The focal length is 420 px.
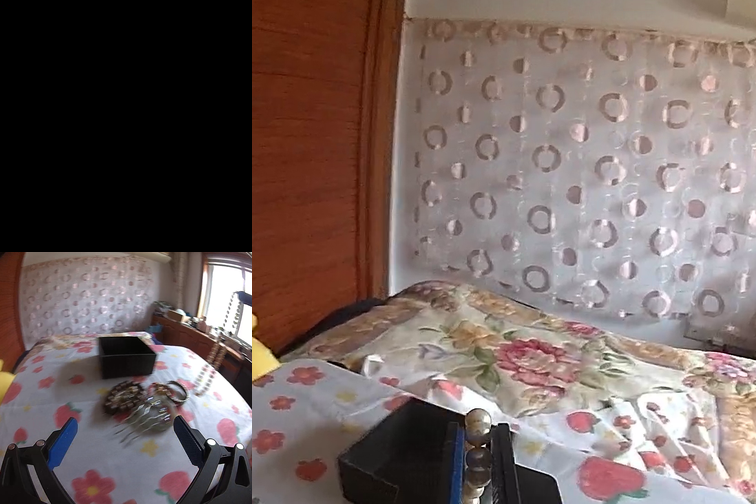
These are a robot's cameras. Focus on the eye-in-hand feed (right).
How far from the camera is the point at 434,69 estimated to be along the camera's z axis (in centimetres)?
226.4

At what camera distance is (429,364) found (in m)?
1.127

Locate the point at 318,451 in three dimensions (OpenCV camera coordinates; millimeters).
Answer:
(-208, 216, 402)

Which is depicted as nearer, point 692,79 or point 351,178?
point 351,178

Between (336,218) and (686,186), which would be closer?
(336,218)

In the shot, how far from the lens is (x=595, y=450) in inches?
32.40

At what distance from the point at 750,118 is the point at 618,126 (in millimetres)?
676

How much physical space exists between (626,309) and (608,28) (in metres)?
1.481

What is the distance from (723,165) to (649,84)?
52.3 centimetres

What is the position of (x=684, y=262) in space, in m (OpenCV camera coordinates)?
(0.910, 0.022, 2.011)

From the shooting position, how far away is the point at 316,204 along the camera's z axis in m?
1.220

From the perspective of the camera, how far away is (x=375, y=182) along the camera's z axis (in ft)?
4.862

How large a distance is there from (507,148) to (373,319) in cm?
126.5

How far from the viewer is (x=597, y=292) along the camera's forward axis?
7.210ft

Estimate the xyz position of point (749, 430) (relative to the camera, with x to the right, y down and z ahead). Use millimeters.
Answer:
(670, 439, 920)

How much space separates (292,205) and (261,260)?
0.624ft

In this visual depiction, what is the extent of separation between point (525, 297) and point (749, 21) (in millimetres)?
1952

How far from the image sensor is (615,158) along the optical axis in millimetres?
2040

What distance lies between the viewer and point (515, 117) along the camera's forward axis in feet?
7.123

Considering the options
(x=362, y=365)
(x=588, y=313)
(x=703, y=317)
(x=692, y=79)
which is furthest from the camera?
(x=588, y=313)

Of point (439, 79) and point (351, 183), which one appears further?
point (439, 79)

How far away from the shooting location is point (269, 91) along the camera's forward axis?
0.958 meters

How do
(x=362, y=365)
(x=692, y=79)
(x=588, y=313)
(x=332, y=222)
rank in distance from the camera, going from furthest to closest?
1. (x=588, y=313)
2. (x=692, y=79)
3. (x=332, y=222)
4. (x=362, y=365)
